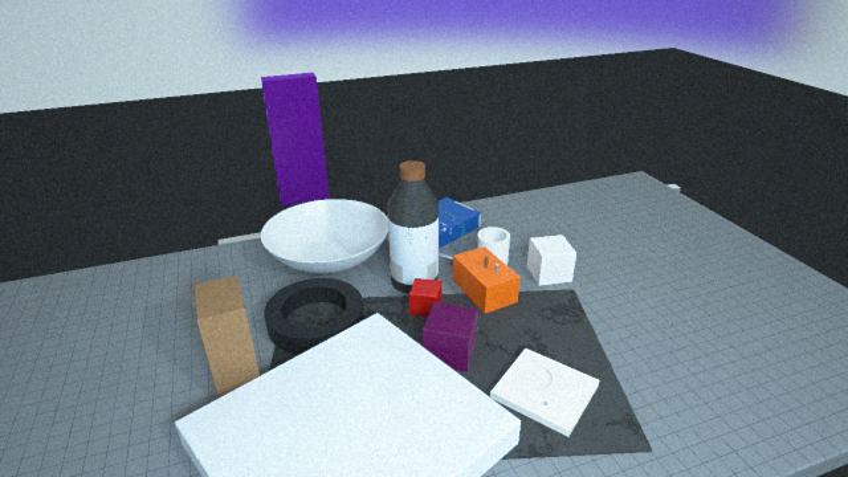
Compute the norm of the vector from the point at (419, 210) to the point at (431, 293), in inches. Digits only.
4

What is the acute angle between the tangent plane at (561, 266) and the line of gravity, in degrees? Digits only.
0

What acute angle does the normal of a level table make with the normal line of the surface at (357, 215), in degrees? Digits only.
54

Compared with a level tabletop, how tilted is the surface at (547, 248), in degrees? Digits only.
1

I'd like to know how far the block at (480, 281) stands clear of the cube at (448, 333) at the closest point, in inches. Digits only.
2

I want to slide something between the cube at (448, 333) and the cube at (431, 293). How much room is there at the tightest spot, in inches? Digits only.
1

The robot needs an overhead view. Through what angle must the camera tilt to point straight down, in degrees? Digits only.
59

